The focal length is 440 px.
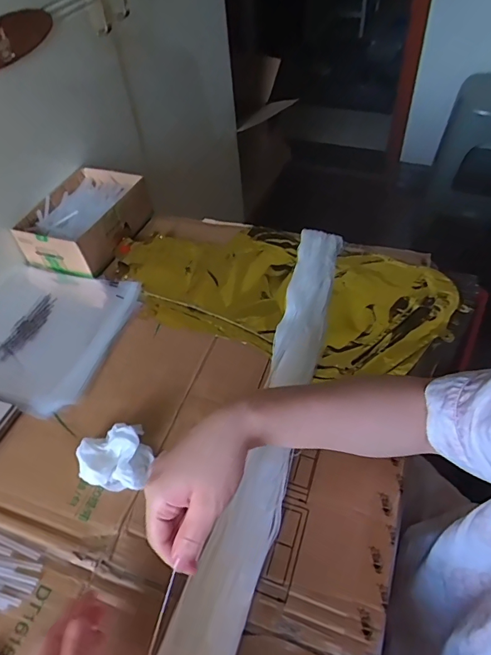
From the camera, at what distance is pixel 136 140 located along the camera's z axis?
93.8cm

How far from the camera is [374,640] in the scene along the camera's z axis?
1.199ft

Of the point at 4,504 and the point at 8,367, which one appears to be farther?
the point at 8,367

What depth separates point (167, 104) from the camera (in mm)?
1614

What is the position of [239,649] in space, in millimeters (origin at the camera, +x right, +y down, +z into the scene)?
(-5, 265, 365)

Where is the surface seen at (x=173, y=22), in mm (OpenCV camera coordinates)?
(-207, -881, 1282)

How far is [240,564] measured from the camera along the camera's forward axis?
401mm

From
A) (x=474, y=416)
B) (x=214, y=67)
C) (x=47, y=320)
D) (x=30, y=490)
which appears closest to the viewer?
(x=474, y=416)

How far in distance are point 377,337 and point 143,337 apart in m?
0.305

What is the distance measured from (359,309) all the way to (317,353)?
10.9 centimetres

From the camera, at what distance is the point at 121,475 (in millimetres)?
442

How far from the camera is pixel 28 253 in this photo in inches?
26.71

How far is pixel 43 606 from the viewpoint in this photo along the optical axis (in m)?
0.389

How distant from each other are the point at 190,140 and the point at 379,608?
1745mm

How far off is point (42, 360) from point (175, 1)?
1.141 m

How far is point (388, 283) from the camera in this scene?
0.633 metres

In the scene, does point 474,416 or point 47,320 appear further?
point 47,320

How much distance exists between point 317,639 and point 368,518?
11.3 cm

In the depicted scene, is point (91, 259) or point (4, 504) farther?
point (91, 259)

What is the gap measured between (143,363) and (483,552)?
0.406 metres

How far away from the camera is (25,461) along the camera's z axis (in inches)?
18.95

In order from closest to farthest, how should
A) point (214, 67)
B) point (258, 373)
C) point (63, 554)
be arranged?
point (63, 554) < point (258, 373) < point (214, 67)

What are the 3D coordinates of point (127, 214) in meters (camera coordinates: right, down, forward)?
(-0.190, -0.182, 0.714)
